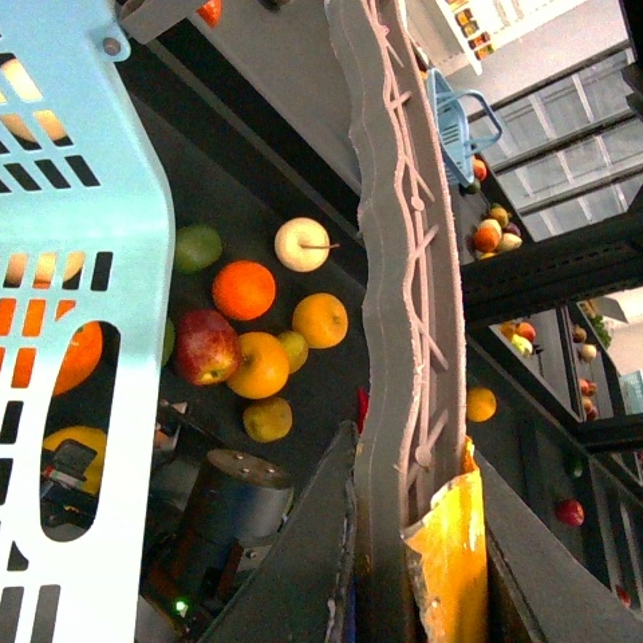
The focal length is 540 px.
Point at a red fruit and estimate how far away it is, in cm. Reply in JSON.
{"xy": [206, 340], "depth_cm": 59.1}
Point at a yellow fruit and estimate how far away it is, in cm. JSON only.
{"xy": [265, 415], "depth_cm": 66.4}
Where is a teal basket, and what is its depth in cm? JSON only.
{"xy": [46, 181], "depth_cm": 25.2}
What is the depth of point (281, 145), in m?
0.863
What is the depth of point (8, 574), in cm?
23.4
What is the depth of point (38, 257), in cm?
27.7
